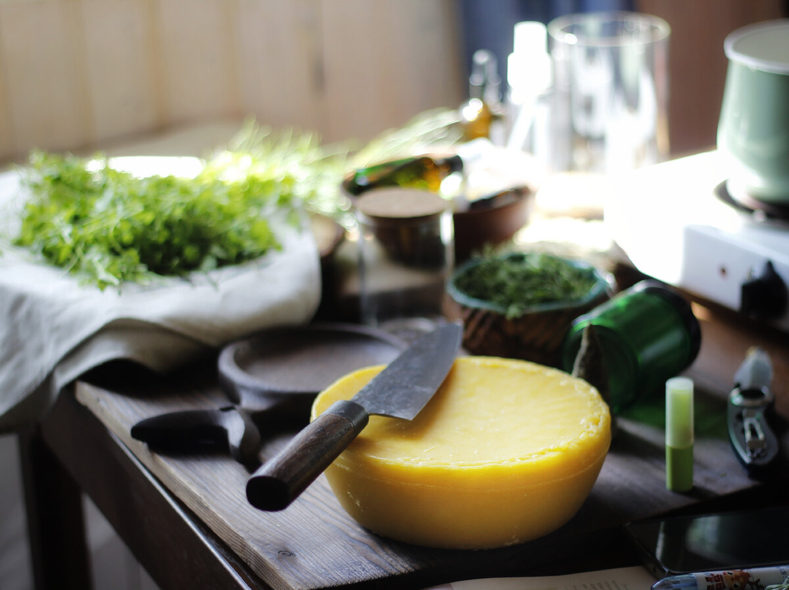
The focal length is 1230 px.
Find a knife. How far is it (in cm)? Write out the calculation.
Pixel: (355, 416)
Edges: (249, 502), (461, 335)
Apparent span = sqrt((461 - 249)**2 + (502 - 335)**2) = 270 px
Actual span ~ 17.0 cm
Distance = focal length * actual span / apparent span = 1230 * 17.0 / 270 = 77.4 cm
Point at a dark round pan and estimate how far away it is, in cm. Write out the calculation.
Pixel: (300, 360)
Edges: (220, 377), (403, 341)
Apparent span = sqrt((403 - 220)**2 + (377 - 341)**2) = 187 px
Actual span ~ 15.1 cm
Distance = focal length * actual span / apparent span = 1230 * 15.1 / 187 = 99.3 cm
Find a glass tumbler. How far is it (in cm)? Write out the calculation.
Pixel: (609, 91)
Edges: (607, 171), (611, 12)
Apparent span = sqrt((611 - 607)**2 + (171 - 12)**2) = 159 px
Actual span ~ 16.5 cm
Distance = focal length * actual span / apparent span = 1230 * 16.5 / 159 = 127.6 cm
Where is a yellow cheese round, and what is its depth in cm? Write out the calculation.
Pixel: (476, 456)
Edges: (329, 482), (608, 430)
Apparent span = sqrt((608 - 329)**2 + (482 - 430)**2) = 284 px
Actual span ~ 18.1 cm
Distance = focal length * actual span / apparent span = 1230 * 18.1 / 284 = 78.4 cm
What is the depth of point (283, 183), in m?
1.177
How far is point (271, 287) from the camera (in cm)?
102.7
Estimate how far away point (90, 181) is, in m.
1.171
